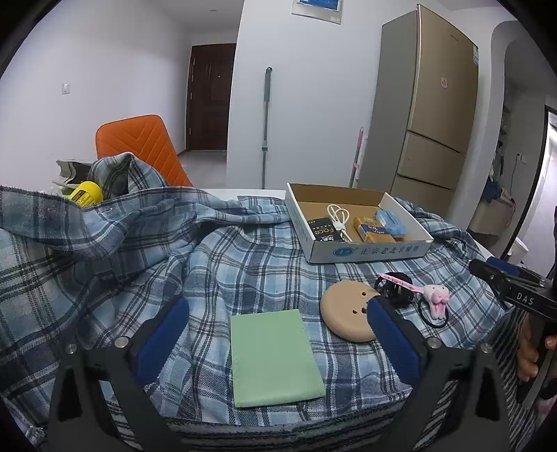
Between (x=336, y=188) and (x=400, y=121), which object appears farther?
(x=400, y=121)

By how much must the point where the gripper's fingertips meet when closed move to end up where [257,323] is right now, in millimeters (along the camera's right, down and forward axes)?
(-20, 50, 62)

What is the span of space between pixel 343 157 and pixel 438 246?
118.3 cm

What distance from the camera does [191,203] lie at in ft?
0.925

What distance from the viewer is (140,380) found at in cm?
4.7

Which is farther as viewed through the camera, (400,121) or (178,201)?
(400,121)

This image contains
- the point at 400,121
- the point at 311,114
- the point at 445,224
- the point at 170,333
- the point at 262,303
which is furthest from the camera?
the point at 311,114

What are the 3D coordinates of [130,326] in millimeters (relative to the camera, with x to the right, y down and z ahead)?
(-147, 92, 161)

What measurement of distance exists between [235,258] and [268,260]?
1.69 inches

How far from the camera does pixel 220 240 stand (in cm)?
28.3

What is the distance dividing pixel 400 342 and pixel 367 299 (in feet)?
0.547

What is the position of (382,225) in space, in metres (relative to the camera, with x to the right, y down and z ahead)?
(0.206, -0.019, 0.387)

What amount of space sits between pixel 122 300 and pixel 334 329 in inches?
8.97

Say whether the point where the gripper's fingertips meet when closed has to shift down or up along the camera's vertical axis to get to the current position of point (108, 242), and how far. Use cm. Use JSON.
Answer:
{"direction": "up", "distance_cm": 2.7}

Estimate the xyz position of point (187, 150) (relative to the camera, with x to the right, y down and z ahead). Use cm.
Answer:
(-175.8, -163.1, 365.1)

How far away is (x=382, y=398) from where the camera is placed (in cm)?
12.5

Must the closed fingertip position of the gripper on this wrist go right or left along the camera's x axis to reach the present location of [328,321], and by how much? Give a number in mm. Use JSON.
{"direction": "right", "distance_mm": 51}

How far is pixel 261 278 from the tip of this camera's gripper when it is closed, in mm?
127

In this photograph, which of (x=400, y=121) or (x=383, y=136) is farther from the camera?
(x=383, y=136)

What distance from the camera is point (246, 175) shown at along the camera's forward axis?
143.7cm

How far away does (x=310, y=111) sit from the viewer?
1.219 metres

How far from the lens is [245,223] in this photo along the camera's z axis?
0.323 meters

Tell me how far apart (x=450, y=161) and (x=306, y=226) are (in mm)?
1228

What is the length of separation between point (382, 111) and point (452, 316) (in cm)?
130.0

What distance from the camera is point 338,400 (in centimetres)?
13.6

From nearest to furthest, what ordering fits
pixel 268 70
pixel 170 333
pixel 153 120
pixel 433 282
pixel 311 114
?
pixel 170 333 → pixel 433 282 → pixel 153 120 → pixel 268 70 → pixel 311 114

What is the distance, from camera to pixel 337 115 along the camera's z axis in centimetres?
123.4
